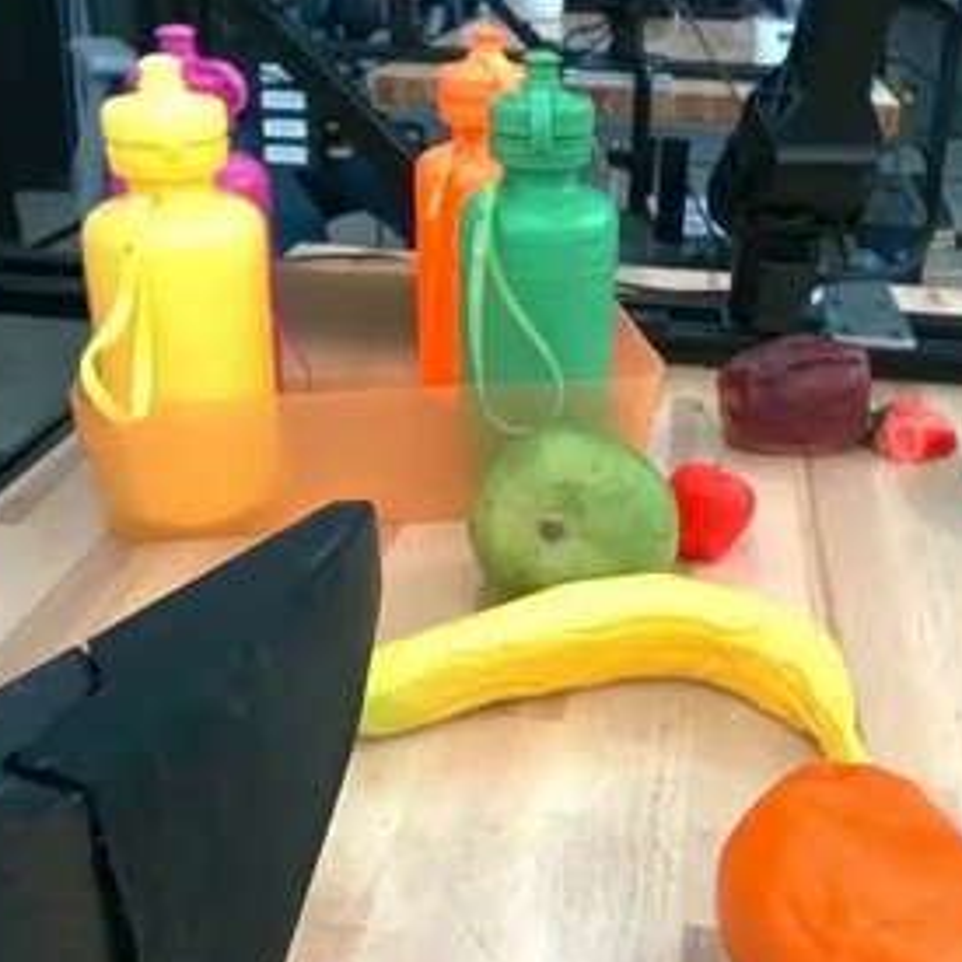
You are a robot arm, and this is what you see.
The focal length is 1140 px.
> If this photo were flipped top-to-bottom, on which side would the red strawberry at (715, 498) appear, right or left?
Right
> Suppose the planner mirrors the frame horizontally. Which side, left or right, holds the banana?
Left
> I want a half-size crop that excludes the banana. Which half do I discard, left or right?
Right
